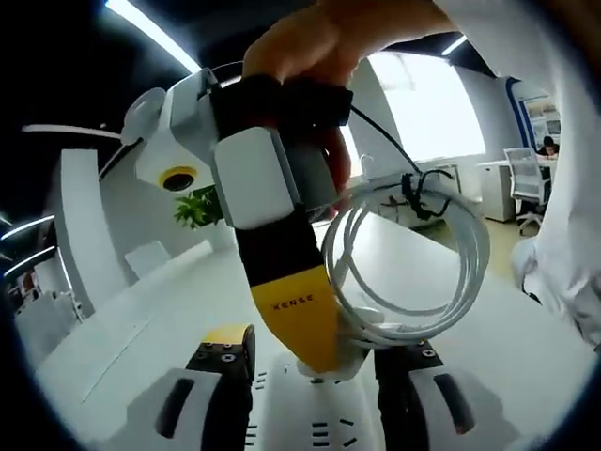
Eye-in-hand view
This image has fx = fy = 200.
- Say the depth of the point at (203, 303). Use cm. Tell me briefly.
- Looks like 32.4 centimetres.
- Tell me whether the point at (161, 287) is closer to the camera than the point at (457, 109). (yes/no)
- yes
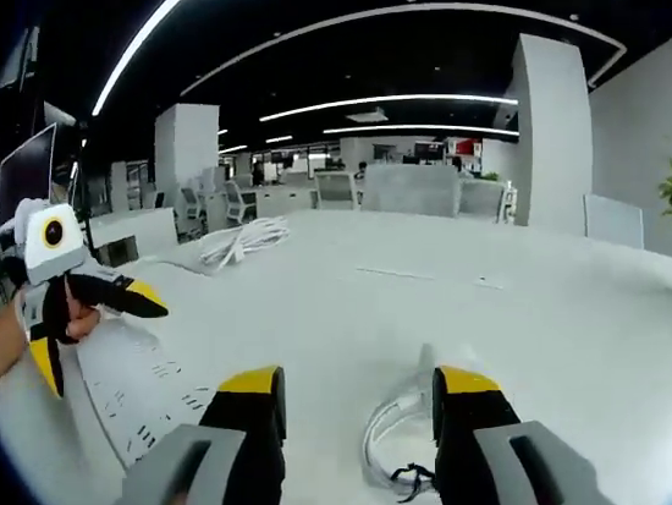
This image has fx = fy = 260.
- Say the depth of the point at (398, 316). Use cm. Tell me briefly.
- Looks like 26.9 centimetres.
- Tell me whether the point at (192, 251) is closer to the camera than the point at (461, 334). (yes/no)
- no
